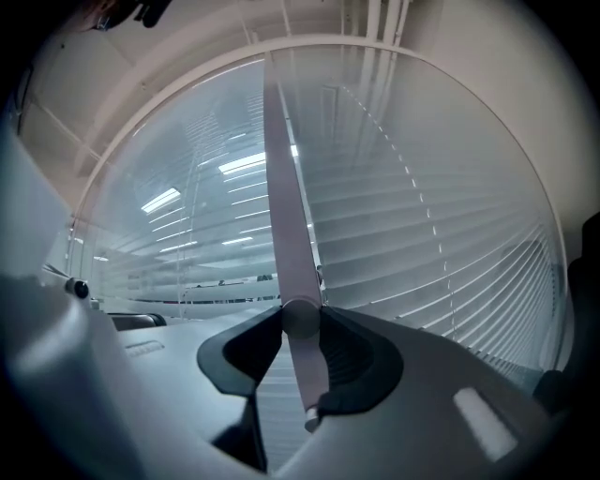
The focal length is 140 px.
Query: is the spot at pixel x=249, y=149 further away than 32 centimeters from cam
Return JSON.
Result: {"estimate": false}
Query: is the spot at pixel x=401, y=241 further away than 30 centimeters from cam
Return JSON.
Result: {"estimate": false}
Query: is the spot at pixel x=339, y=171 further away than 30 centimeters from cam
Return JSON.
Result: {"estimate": false}
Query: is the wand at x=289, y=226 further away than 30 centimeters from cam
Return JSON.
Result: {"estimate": false}
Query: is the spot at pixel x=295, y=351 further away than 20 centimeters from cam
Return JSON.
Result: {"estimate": false}
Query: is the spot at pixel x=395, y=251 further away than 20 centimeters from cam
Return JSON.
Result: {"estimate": false}
